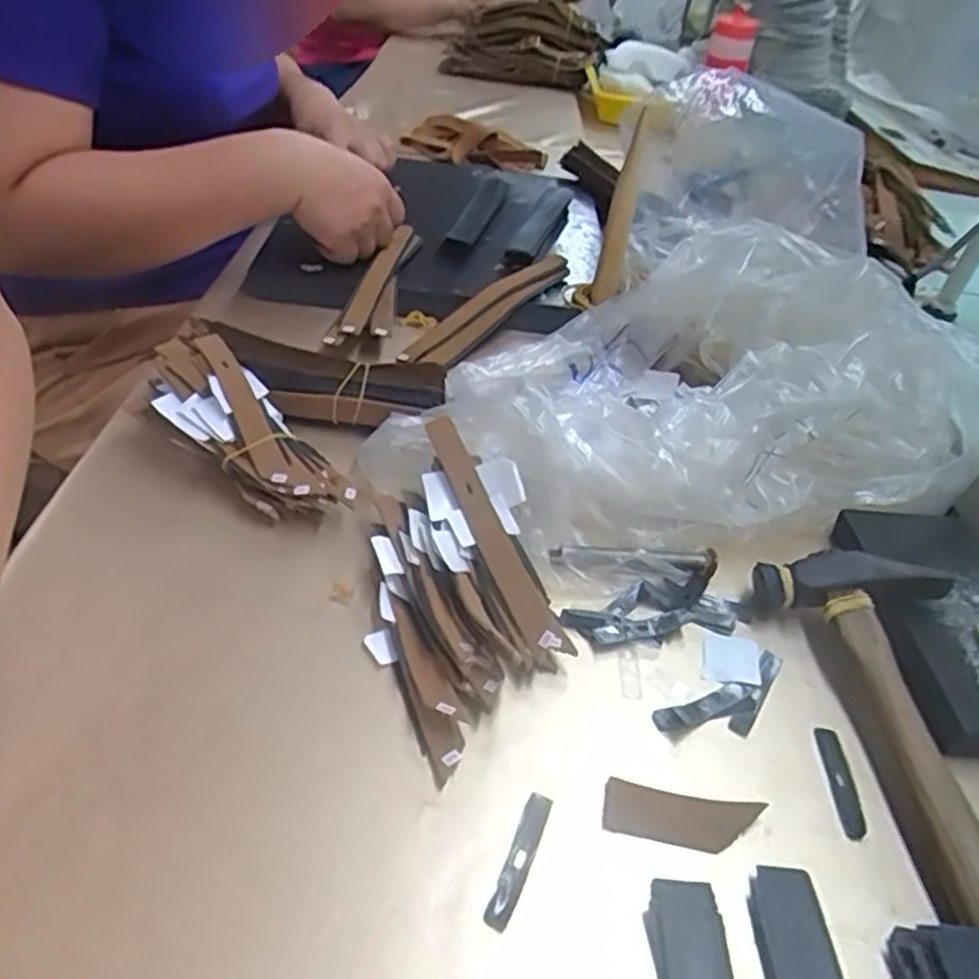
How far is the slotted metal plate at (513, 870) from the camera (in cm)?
30.2
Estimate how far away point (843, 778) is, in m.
0.35
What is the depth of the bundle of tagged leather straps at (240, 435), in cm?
44.4
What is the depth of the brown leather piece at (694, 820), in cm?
32.2
